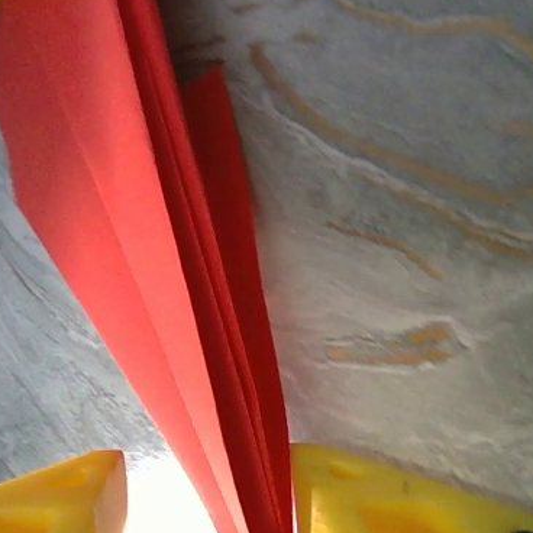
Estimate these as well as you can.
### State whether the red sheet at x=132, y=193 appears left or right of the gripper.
Left.

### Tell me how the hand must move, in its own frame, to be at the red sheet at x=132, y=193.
Left: 14 mm, then up: 36 mm, then forward: 38 mm.

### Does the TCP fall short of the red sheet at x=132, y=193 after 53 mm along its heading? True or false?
False.

